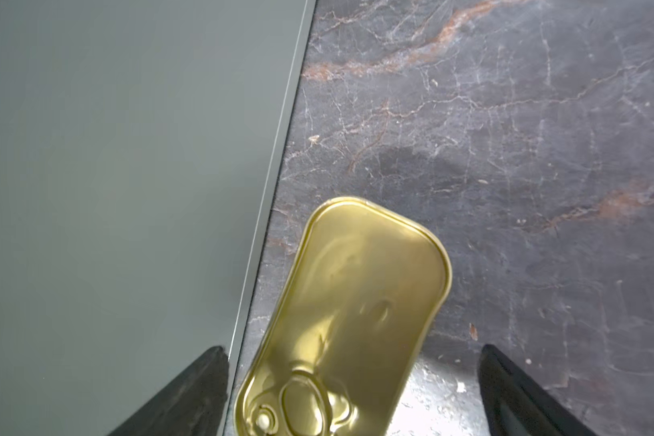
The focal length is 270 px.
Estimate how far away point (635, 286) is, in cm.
11.2
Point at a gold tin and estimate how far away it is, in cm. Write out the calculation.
Location: (366, 289)
Edge pixels: (272, 316), (409, 371)
Apparent span = √((409 − 272)² + (371 − 316)²) = 148 px
Real span ≈ 5.4 cm
Distance = focal length × real span ÷ apparent span = 270 × 5.4 ÷ 148 = 9.9 cm
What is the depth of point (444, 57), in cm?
14.5
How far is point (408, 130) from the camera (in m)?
0.147
